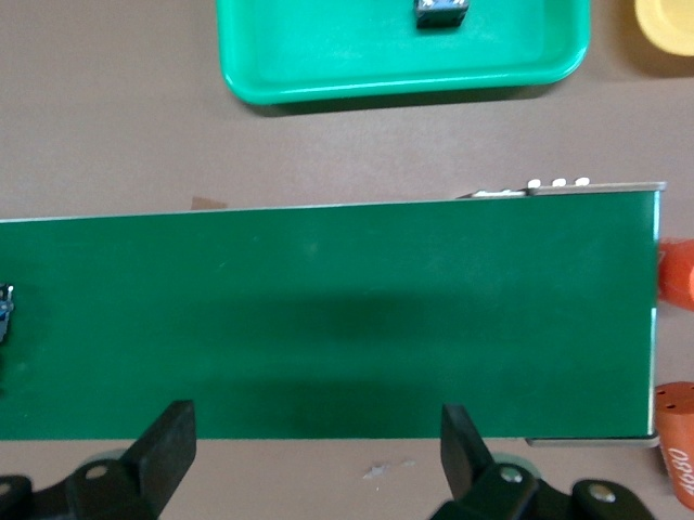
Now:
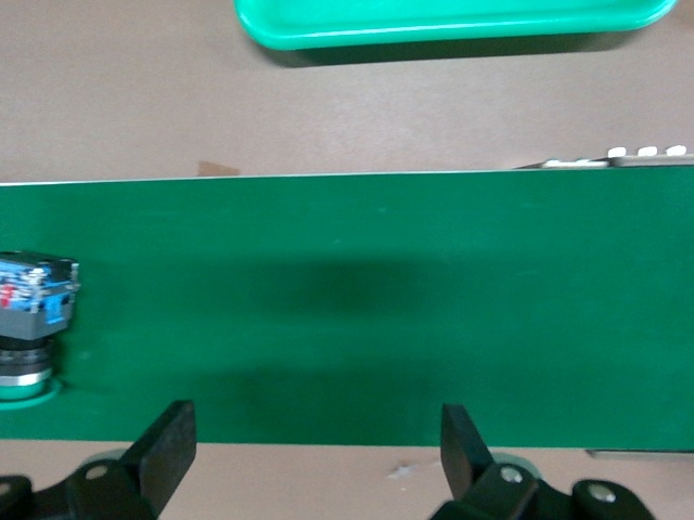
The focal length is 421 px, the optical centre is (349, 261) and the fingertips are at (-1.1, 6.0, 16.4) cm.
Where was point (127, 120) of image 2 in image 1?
[131, 163]
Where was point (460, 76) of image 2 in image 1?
[412, 121]
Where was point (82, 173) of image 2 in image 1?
[92, 209]
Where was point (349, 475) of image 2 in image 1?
[328, 476]
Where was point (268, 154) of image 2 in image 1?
[251, 189]
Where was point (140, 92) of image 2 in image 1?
[143, 140]
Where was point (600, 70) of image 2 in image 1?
[528, 115]
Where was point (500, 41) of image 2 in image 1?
[443, 94]
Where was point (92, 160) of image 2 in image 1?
[101, 198]
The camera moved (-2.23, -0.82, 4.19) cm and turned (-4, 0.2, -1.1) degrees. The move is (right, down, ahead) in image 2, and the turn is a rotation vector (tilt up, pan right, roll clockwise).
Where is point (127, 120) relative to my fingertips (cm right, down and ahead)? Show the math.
Match in image 1: (131, 163)
Lens distortion: small
With the camera's turn undone = (131, 163) rotated by (4, -0.2, 1.1) degrees = (127, 127)
Shift in y = 127 - 120 = 7 px, too small to triangulate
Depth by eye: about 28.5 cm
Right of the camera: about -15.2 cm
Down from the camera: about -9.7 cm
From the fingertips = (right, down, depth) - fingertips = (-15.2, -9.7, 28.5) - (-1.1, 6.0, 16.4) = (-14.1, -15.7, 12.1) cm
Between the fingers? no
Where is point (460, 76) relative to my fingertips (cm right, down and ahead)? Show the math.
Match in image 1: (412, 121)
Lens distortion: small
With the camera's turn undone = (412, 121) rotated by (4, -0.2, 1.1) degrees = (415, 89)
Shift in x = 415 - 460 = -45 px
Pixels from centre = 415 - 349 = 66 px
Depth = (focal length * move right - pixels from centre * move ahead) / shift = (421 * (-2.23) - 66 * 4.19) / (-45) = (-938.83 - 276.54) / (-45) = -1215.37 / (-45) = 27.0 cm
Right of the camera: about 7.2 cm
Down from the camera: about -12.1 cm
From the fingertips = (right, down, depth) - fingertips = (7.2, -12.1, 27.0) - (-1.1, 6.0, 16.4) = (8.3, -18.1, 10.6) cm
Between the fingers? no
